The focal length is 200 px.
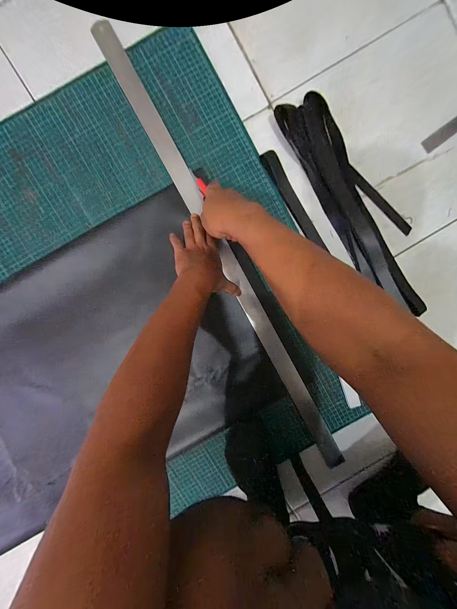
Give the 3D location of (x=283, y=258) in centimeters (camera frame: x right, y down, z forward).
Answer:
(5.9, -4.9, 22.0)

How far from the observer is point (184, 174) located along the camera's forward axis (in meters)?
0.408

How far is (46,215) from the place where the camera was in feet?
1.360

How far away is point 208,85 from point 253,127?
4.58 inches

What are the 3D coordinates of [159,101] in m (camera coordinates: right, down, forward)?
(-0.135, -0.397, 0.400)

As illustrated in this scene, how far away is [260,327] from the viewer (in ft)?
1.431

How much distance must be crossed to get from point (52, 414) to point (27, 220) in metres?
0.419

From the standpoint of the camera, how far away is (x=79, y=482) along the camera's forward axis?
15.7cm

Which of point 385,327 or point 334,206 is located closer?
point 385,327

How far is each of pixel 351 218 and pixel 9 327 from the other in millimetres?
745

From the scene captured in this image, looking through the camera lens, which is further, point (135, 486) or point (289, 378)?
point (289, 378)

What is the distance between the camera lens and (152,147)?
405 millimetres

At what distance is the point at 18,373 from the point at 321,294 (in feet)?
2.041

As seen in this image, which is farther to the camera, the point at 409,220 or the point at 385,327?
the point at 409,220

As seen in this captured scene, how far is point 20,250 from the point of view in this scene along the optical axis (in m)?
0.417

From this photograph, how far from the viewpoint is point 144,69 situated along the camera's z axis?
0.395 metres

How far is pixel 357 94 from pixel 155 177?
452mm

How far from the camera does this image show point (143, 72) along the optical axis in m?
0.395

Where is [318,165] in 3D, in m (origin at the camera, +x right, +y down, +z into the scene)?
(0.181, -0.281, 0.413)

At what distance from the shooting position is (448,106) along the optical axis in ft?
1.379

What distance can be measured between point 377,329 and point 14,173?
66.6 cm
